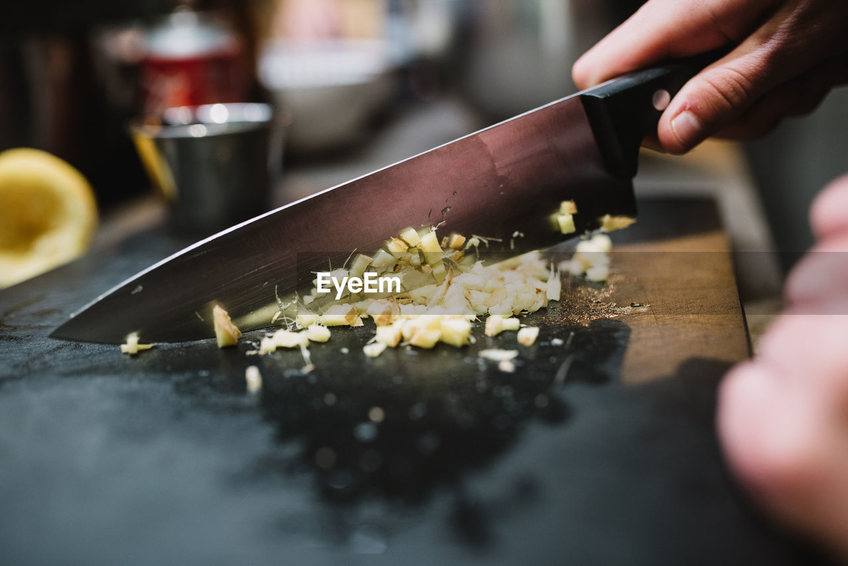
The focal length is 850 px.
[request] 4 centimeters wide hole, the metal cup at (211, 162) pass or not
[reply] no
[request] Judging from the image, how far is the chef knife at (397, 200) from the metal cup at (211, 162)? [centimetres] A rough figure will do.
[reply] 15
